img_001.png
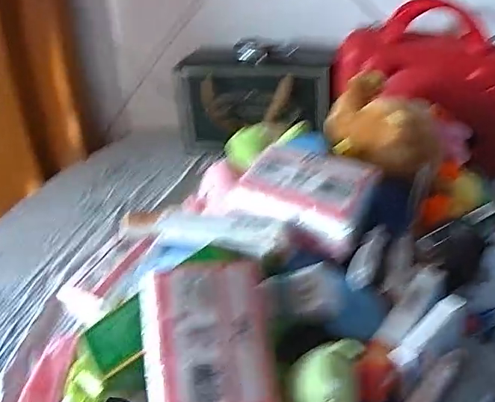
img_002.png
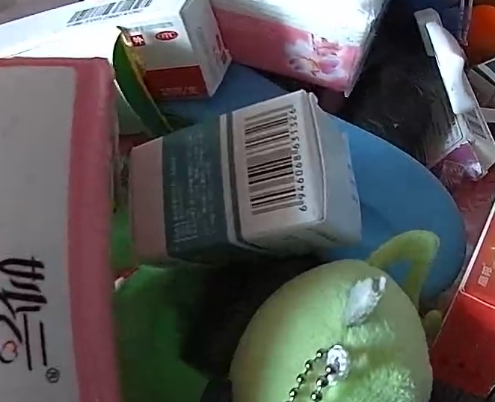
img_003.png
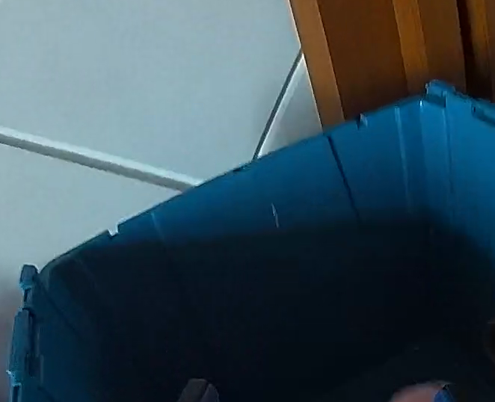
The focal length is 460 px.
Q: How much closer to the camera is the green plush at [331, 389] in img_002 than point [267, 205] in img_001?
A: 31.9 cm
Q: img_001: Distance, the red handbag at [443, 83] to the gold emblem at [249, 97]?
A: 31.4 cm
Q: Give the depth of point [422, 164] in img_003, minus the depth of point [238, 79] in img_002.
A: 22.1 cm
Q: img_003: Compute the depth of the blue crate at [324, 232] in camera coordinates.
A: 39.2 cm
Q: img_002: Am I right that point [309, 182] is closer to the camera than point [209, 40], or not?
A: yes
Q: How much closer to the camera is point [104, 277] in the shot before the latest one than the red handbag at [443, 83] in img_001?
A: 51.1 cm
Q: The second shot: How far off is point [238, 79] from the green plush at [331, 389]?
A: 11.8 cm
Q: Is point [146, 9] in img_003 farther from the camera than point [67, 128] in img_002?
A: yes
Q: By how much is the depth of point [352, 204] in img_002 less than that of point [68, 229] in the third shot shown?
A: 41.8 cm
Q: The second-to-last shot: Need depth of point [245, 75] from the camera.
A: 16.7 cm
